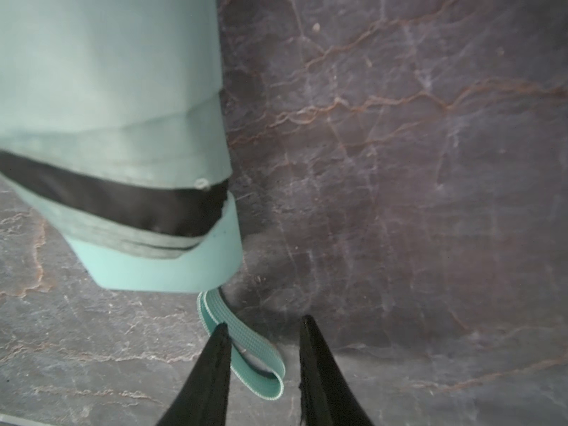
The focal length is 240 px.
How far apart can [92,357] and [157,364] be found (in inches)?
1.47

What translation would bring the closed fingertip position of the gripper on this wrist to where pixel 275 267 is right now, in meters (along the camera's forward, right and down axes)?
(0.002, 0.005, -0.028)

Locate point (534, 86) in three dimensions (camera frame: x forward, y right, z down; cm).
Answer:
(7.6, 7.2, -3.5)

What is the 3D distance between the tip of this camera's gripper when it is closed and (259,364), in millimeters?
26

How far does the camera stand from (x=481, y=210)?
0.289ft

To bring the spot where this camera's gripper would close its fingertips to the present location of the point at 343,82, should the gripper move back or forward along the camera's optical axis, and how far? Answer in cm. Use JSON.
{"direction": "back", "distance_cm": 1.9}

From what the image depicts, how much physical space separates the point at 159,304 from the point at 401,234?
106 millimetres

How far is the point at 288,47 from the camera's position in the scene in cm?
7.4

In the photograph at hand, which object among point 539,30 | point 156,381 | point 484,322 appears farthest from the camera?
point 156,381

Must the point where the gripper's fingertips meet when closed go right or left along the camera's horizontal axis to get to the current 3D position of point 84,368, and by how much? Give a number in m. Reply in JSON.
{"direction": "left", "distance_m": 0.101}

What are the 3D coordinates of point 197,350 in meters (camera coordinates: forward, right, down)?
(0.114, -0.042, 0.062)

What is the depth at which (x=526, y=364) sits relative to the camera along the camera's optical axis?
0.107 meters

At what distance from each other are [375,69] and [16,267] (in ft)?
0.571

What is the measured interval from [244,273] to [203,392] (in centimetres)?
4.2

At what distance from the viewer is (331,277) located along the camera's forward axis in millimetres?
98

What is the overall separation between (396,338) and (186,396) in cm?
8.4

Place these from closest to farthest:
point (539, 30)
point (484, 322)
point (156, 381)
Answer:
1. point (539, 30)
2. point (484, 322)
3. point (156, 381)

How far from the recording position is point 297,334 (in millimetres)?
108

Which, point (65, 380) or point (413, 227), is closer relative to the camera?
point (413, 227)

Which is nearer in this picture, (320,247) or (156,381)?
(320,247)

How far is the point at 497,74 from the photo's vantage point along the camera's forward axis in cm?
7.5

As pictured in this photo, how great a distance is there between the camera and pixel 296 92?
0.078 meters

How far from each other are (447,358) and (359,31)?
12.1 centimetres

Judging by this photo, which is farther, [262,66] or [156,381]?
[156,381]

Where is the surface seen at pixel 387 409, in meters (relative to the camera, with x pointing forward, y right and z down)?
(0.118, 0.047, 0.085)

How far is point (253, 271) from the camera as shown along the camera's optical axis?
0.099 meters

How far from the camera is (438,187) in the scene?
0.086 metres
